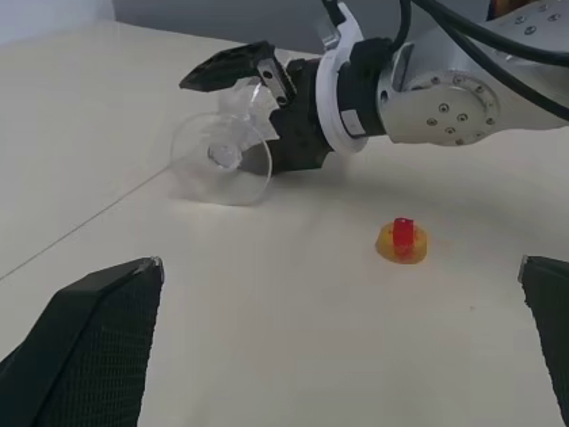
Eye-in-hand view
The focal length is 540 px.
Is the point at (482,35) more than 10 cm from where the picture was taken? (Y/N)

Y

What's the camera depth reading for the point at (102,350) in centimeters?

7.4

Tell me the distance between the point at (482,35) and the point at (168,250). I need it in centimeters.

21.1

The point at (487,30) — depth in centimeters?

25.9

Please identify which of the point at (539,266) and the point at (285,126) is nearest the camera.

point at (539,266)

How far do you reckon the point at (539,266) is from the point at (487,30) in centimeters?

19.9

